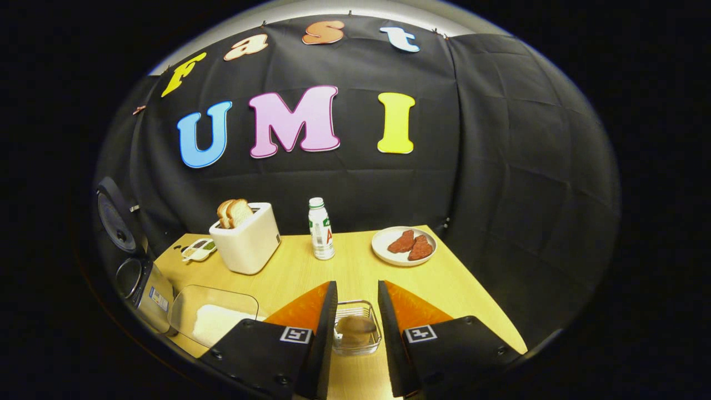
I'd like the distance from the camera to the bench located at x=355, y=272.
A) 29 cm B) 44 cm C) 19 cm
B) 44 cm
I'd like the distance from the camera to the surface at x=257, y=278.
A) 40 cm B) 56 cm
A) 40 cm
I'd like the distance from the camera to the surface at x=506, y=249.
A) 116 cm B) 54 cm
B) 54 cm
I'd like the distance from the camera to the surface at x=231, y=111.
A) 50 cm B) 24 cm C) 34 cm
A) 50 cm
I'd like the distance from the camera to the surface at x=301, y=130.
A) 96 cm B) 61 cm
B) 61 cm
I'd like the distance from the camera to the surface at x=299, y=206.
A) 71 cm B) 37 cm
A) 71 cm
I want to know how far the bench located at x=355, y=272 is from the surface at x=301, y=130.
A) 166 cm B) 59 cm C) 99 cm
B) 59 cm
Estimate depth: the surface at x=230, y=196.
A) 62 cm B) 104 cm C) 37 cm
A) 62 cm
